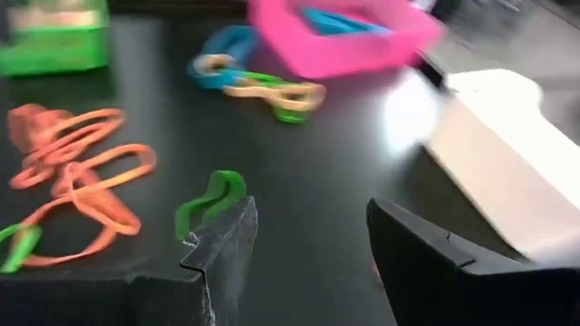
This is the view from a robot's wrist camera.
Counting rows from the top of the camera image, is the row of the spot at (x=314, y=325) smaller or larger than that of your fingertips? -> Larger.
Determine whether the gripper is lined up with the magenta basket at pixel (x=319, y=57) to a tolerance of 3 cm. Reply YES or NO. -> NO.
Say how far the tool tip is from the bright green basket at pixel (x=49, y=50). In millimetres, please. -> 344
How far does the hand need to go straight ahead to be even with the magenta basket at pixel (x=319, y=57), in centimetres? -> 31.1
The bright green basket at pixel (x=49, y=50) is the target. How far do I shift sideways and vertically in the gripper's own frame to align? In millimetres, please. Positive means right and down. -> [-256, -57]
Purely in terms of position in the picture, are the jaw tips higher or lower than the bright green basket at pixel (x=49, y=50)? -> Lower.
